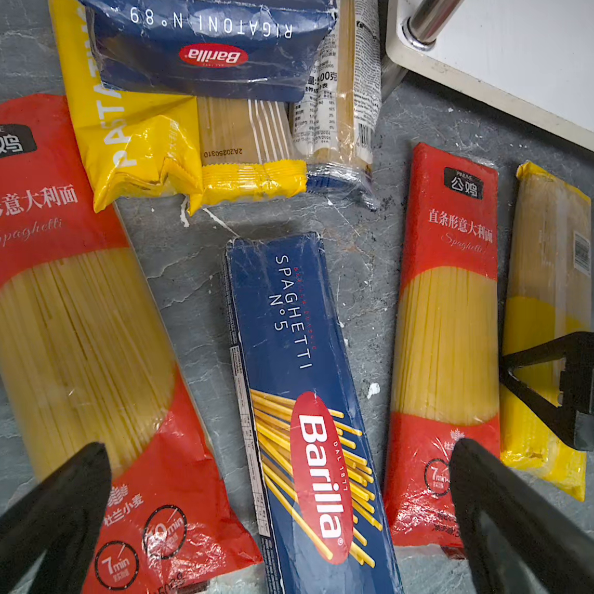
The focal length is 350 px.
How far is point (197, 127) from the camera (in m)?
0.235
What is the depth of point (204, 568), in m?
0.171
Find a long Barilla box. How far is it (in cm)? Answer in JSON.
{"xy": [318, 501], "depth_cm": 19.2}
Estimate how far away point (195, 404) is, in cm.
21.2
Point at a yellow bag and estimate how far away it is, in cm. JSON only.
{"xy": [137, 131], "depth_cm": 20.6}
